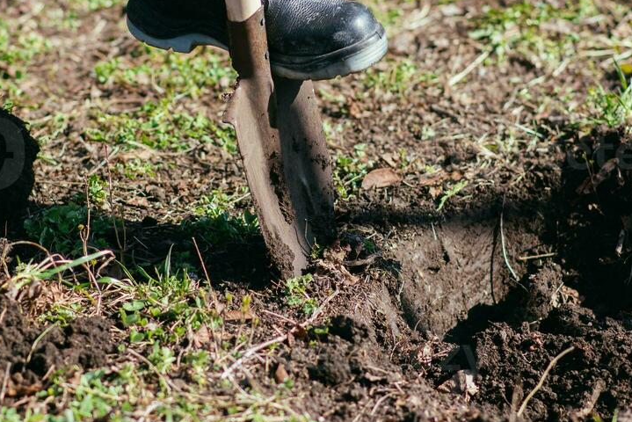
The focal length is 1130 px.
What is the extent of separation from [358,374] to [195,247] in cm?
54

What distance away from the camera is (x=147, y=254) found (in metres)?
2.67

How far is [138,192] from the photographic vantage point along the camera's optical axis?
2942mm

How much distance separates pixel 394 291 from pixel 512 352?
31cm

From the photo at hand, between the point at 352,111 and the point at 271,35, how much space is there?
744 mm

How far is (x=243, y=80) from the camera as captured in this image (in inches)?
98.4

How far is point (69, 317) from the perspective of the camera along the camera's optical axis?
242 centimetres

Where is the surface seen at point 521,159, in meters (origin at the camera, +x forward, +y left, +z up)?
(3.07, -0.56, 0.14)

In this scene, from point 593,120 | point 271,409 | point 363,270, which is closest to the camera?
point 271,409

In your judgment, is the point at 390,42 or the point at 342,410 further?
the point at 390,42

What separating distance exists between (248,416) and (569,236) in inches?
44.8

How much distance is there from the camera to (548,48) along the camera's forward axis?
3.57 metres

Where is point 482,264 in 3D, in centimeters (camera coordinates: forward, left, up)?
(289, -42, -13)

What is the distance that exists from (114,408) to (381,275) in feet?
2.44

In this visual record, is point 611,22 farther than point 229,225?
Yes

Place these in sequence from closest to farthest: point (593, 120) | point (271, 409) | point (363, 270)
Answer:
point (271, 409) < point (363, 270) < point (593, 120)

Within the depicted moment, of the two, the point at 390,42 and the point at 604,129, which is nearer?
the point at 604,129

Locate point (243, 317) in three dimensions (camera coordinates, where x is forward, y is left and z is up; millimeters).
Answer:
(2460, 157, -232)

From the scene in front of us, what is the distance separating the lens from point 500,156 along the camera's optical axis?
3.08 meters

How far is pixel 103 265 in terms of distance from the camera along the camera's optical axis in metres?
2.55

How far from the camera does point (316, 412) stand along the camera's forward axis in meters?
2.25

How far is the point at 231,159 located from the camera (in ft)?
10.1

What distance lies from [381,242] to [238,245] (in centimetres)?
35
